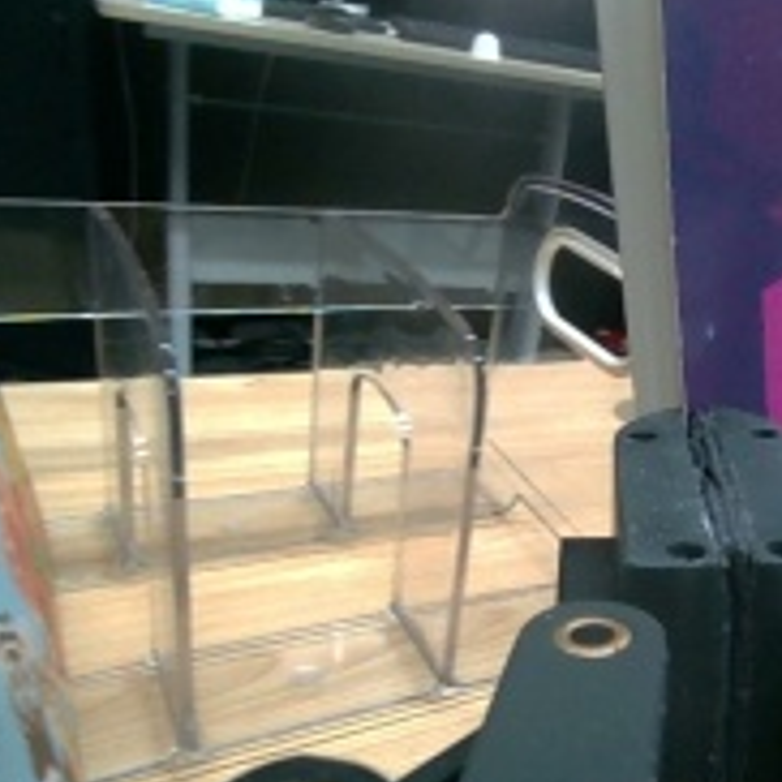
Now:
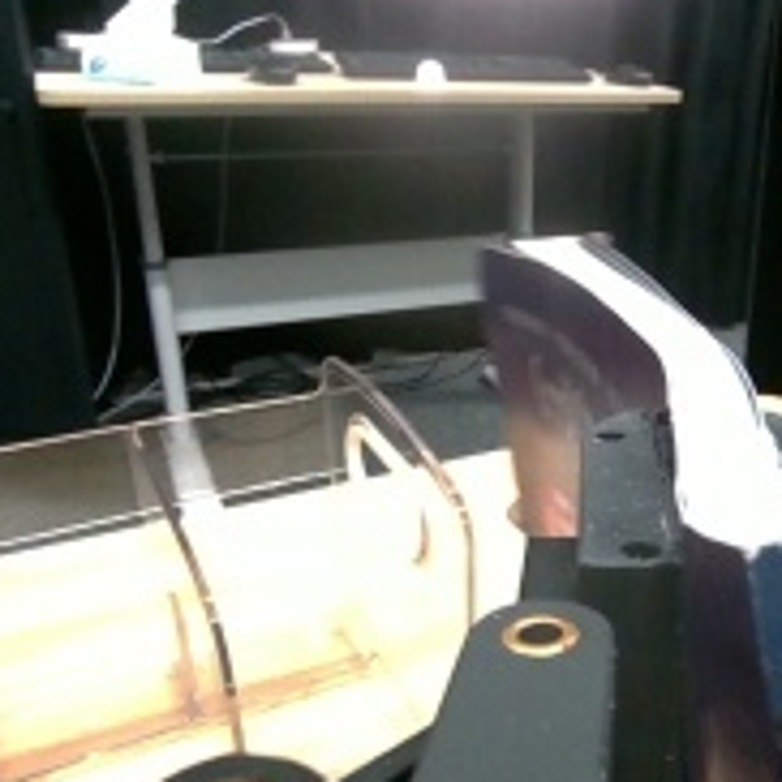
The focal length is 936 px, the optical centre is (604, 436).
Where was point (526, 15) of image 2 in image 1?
[572, 9]
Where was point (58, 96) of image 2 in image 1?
[118, 9]
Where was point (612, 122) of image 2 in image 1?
hidden
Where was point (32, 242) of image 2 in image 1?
[63, 162]
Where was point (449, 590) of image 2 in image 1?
hidden
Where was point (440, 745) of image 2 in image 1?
on the gripper
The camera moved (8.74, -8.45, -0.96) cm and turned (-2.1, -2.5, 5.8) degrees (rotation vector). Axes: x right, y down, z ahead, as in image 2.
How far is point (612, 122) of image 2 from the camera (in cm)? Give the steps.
Match in image 1: hidden, so can't triangulate
Depth by eye ≈ 233.9 cm
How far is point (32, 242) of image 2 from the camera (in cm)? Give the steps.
Match in image 1: (63, 162)
Lens distortion: small
Corrected for the turn = (63, 162) rotated by (2.1, 2.5, -5.8) degrees = (85, 185)
Shift in y = 185 − 242 = -57 px
Pixels from centre = 185 − 436 = -251 px
Depth = (focal length × move down − pixels from centre × move ahead) / shift = (936 × (-8.45) − (-251) × (-0.96)) / (-57) = (-7909.2 − 240.96) / (-57) = -8150.16 / (-57) = 143.0 cm
